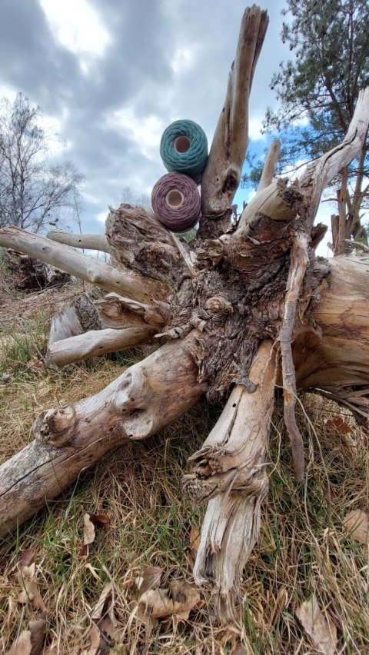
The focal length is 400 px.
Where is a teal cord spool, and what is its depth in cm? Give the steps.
Location: (184, 149)
Edges: (177, 121), (197, 184)
Size in pixels = sqrt((197 - 177)^2 + (184 - 121)^2) = 66 px
Real size ≈ 14.2 cm
Distance from the camera = focal length * real size / size in pixels = 400 * 14.2 / 66 = 86.1 cm
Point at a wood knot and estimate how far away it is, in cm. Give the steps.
Location: (55, 426)
Edges: (38, 439), (75, 413)
Size in pixels = sqrt((75 - 38)^2 + (439 - 413)^2) = 45 px
Real size ≈ 6.7 cm
Distance from the camera = focal length * real size / size in pixels = 400 * 6.7 / 45 = 59.6 cm
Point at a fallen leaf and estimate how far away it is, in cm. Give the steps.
Location: (171, 600)
Edges: (139, 604), (199, 596)
Size in pixels = sqrt((199 - 139)^2 + (604 - 596)^2) = 61 px
Real size ≈ 7.5 cm
Distance from the camera = focal length * real size / size in pixels = 400 * 7.5 / 61 = 49.2 cm
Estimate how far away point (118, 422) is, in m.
0.612
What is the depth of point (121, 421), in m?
0.612
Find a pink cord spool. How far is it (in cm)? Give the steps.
Location: (176, 202)
Edges: (169, 173), (184, 231)
Size in pixels = sqrt((184 - 169)^2 + (231 - 173)^2) = 60 px
Real size ≈ 12.5 cm
Distance from the camera = focal length * real size / size in pixels = 400 * 12.5 / 60 = 83.3 cm
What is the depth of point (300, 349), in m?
0.656
